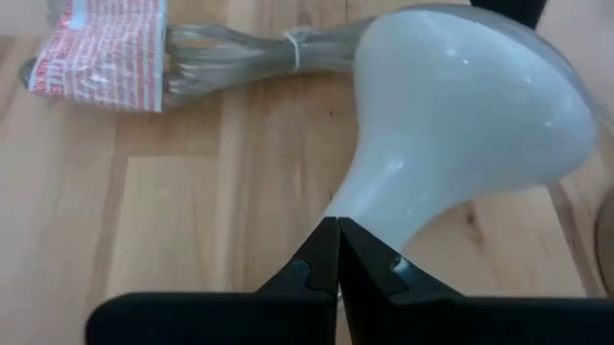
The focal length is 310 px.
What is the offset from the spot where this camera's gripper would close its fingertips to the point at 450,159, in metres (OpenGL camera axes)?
(0.044, 0.024, -0.010)

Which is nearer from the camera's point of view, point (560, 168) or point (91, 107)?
point (560, 168)

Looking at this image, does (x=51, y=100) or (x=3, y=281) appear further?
(x=51, y=100)

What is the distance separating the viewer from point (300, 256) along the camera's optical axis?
73 mm

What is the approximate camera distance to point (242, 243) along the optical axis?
0.471 ft

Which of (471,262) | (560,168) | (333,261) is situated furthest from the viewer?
(471,262)

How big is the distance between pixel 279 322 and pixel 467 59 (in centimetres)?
11.3

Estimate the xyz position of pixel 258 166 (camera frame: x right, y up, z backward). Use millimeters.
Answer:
(-26, 4, -160)

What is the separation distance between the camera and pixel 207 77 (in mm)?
164

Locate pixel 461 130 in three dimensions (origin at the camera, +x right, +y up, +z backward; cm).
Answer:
(5.7, 1.6, -11.6)

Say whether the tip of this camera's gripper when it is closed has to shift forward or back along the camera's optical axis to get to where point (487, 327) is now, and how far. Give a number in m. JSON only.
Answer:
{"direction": "back", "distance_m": 0.075}

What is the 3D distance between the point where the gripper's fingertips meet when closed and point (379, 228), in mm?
18

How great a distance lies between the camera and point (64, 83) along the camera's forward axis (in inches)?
5.59

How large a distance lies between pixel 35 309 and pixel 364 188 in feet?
0.468

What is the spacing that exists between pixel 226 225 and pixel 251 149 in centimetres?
4.2

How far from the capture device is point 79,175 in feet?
0.484

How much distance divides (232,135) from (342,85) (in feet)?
0.231

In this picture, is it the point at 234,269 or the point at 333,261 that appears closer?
the point at 333,261

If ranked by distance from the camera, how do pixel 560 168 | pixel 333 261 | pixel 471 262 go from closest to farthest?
pixel 333 261
pixel 560 168
pixel 471 262

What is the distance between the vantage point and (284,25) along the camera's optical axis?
0.644 ft

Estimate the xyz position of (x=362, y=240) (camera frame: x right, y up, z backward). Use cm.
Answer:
(1.4, -1.8, -8.4)

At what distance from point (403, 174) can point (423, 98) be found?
0.030m

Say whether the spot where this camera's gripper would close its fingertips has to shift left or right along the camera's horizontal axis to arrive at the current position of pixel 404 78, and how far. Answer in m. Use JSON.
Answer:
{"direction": "right", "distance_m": 0.026}

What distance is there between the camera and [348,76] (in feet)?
0.611

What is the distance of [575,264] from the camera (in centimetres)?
15.4

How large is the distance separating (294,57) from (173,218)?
0.348 ft

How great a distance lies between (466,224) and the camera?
156mm
